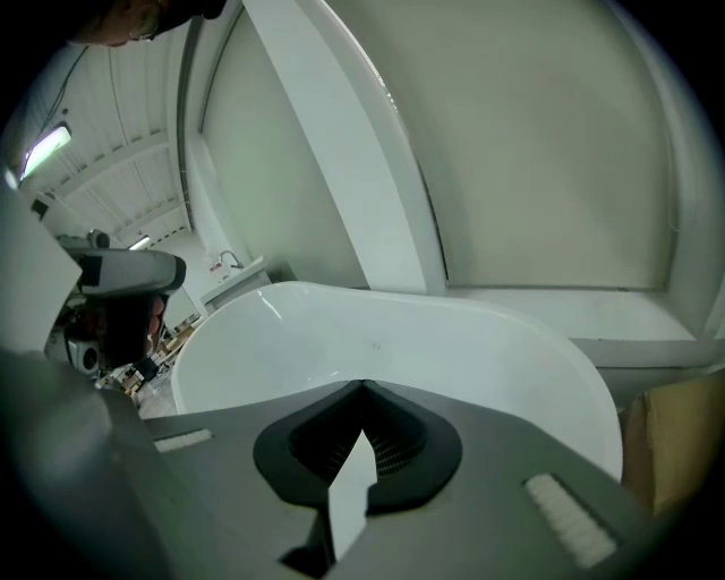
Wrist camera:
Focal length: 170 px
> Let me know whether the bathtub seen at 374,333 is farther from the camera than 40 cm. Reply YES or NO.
YES.
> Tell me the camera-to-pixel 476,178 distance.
Looks like 37.1 cm.
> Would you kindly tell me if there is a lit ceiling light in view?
Yes, a lit ceiling light is visible at the upper left.
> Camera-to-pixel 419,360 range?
It's about 53.2 cm away.
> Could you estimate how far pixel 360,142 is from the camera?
About 33.9 cm from the camera.
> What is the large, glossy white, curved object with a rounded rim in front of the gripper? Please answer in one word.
Bathtub
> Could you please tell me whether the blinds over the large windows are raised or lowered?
Pulled down
